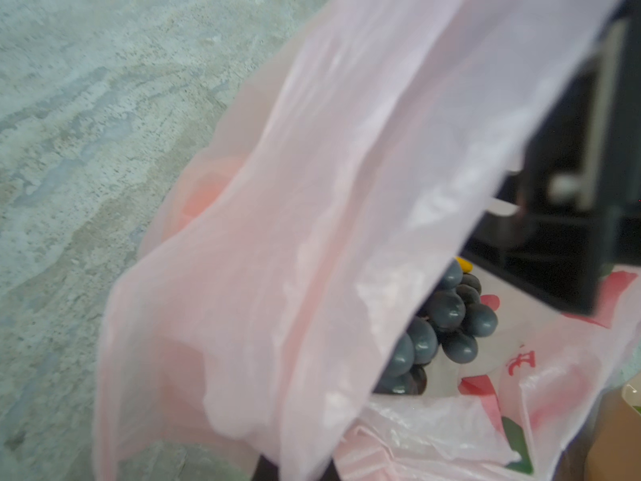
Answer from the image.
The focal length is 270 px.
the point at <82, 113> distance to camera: 13.1cm
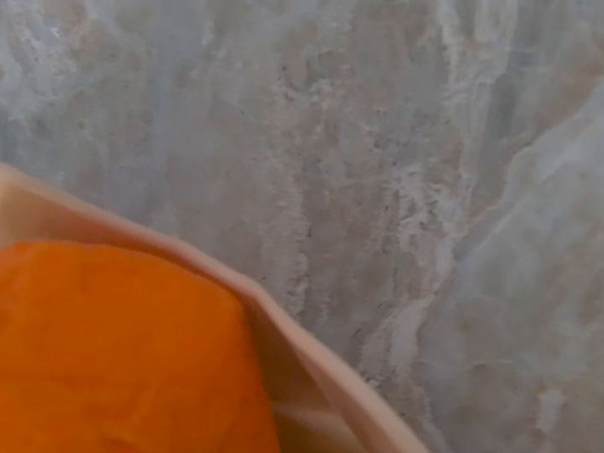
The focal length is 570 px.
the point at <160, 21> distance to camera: 17.6cm
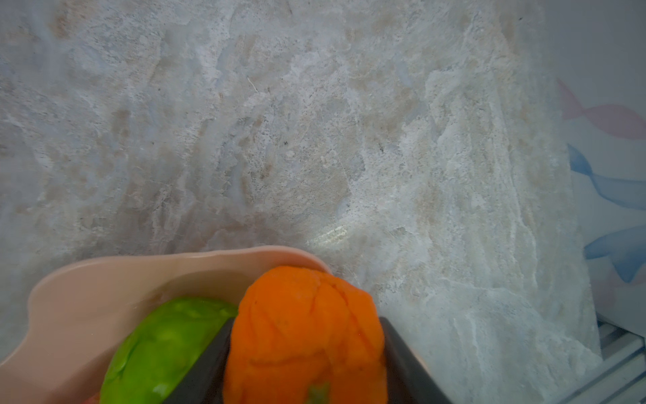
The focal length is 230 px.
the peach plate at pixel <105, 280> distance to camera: 10.0cm
